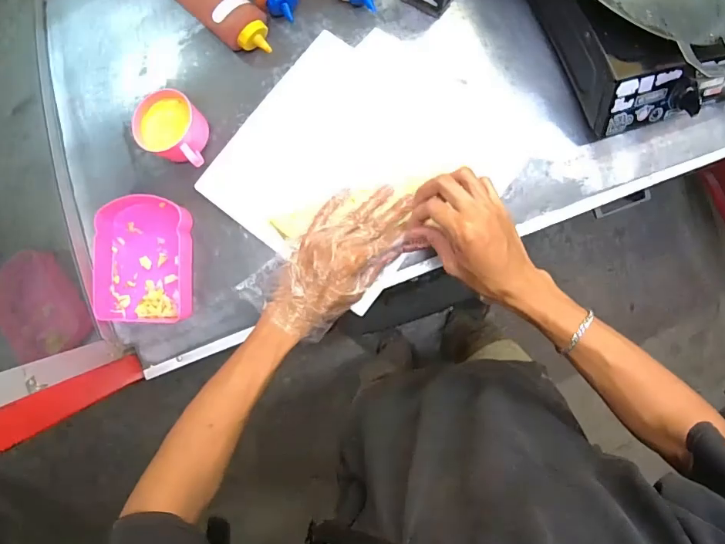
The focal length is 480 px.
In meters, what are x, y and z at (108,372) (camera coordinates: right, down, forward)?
(-0.294, 0.114, 0.484)

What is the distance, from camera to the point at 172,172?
54.7 cm

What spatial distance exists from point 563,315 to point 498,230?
105 millimetres

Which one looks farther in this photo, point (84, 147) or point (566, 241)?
point (566, 241)

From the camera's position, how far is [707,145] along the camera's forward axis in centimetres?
56.0

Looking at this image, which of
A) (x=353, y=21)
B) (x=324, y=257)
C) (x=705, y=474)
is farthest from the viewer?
(x=353, y=21)

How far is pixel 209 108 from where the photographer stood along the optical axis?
55.7 centimetres

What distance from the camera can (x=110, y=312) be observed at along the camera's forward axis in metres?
0.55

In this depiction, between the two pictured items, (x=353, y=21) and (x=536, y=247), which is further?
(x=536, y=247)

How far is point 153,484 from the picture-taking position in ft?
1.22

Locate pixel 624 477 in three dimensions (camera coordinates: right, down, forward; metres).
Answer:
(0.186, 0.146, 0.278)

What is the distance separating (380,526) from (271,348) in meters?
0.22

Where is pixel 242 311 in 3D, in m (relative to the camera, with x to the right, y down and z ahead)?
(-0.142, 0.046, 0.548)

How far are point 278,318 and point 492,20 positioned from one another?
0.47 meters

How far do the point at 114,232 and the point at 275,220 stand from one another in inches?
8.55

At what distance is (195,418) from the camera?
1.357 feet

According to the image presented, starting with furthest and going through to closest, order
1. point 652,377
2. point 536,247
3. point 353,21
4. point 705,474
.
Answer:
1. point 536,247
2. point 353,21
3. point 652,377
4. point 705,474

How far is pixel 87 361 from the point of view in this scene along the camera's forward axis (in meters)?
0.47

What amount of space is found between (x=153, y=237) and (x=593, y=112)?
56.6 centimetres

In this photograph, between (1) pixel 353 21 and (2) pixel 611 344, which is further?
(1) pixel 353 21

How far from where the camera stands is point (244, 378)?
0.45 meters

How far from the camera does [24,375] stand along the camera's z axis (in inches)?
14.02

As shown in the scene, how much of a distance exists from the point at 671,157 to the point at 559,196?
202mm
